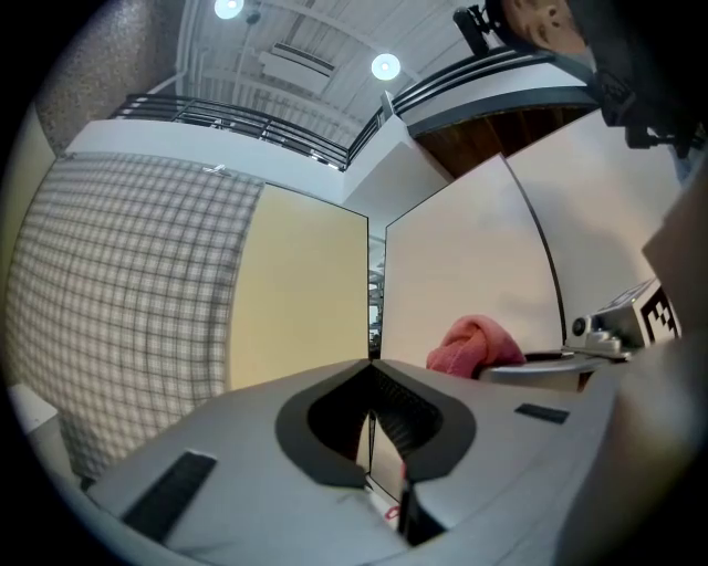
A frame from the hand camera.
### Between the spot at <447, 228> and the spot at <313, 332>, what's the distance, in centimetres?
82.4 centimetres.

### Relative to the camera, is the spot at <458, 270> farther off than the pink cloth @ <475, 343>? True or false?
True.

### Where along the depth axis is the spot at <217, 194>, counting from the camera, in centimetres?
62.6 centimetres.

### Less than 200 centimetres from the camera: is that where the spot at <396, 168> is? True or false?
True.

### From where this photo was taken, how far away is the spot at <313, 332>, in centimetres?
76.5 centimetres.

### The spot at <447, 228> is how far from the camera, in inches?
29.1 inches.

